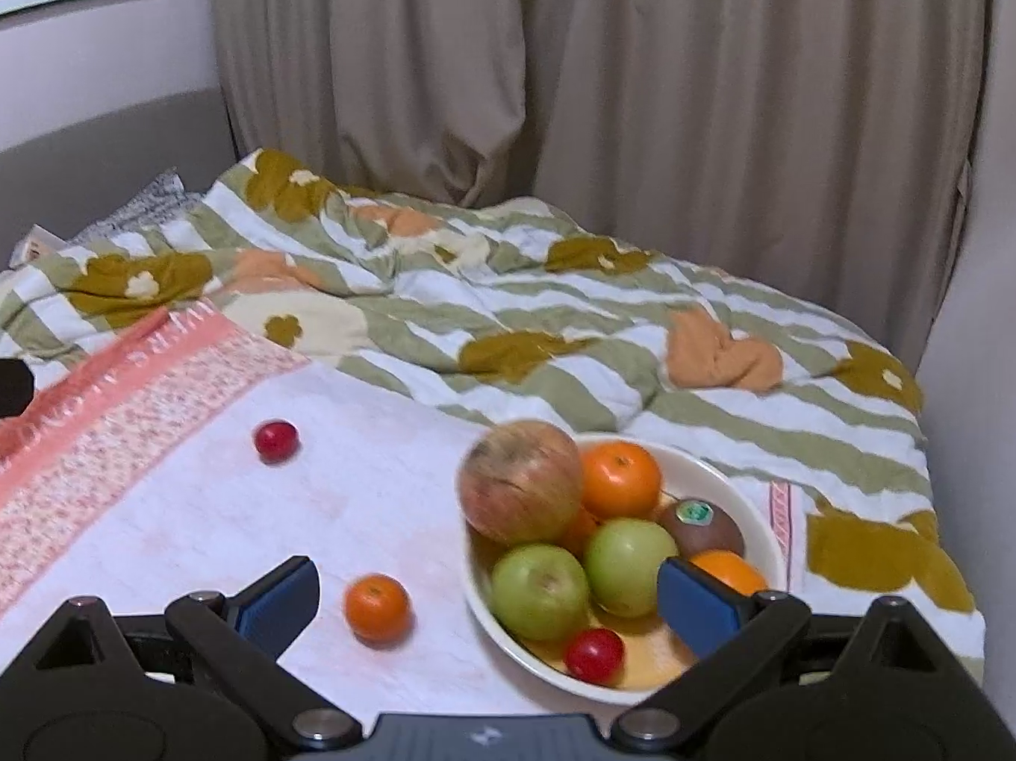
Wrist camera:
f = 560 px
If this picture were projected onto a translucent screen, which side would the stickered kiwi be on for someone watching from behind it: left or right?
=> left
Imagine arms parked at each side of the frame. Which arm, left or right, would need to stretch less to reach the stickered kiwi?
=> right
If detections are sorted by top-left-origin y in descending order, which comes first, the small red fruit located at (595,654) or the stickered kiwi?
=> the small red fruit
